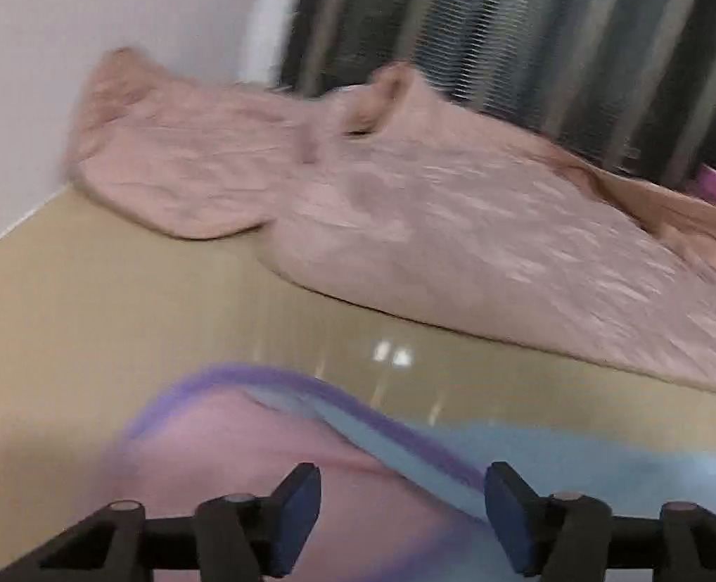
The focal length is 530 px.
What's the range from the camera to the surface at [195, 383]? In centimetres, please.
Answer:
23
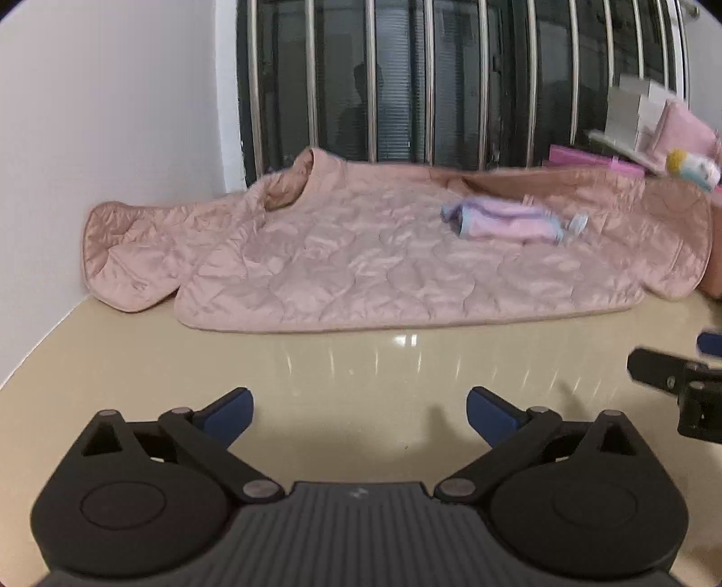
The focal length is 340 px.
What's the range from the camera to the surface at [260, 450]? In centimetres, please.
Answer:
17
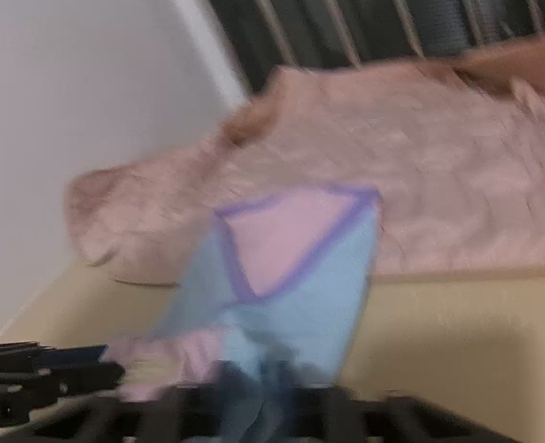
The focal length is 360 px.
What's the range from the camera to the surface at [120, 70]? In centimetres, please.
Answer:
67
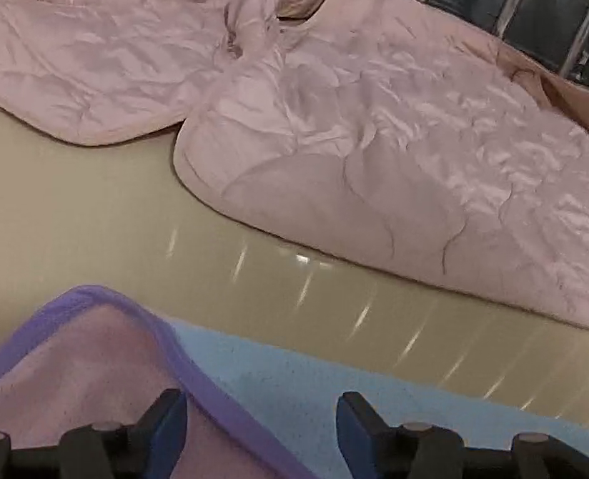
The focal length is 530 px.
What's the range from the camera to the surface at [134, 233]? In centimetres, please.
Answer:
23
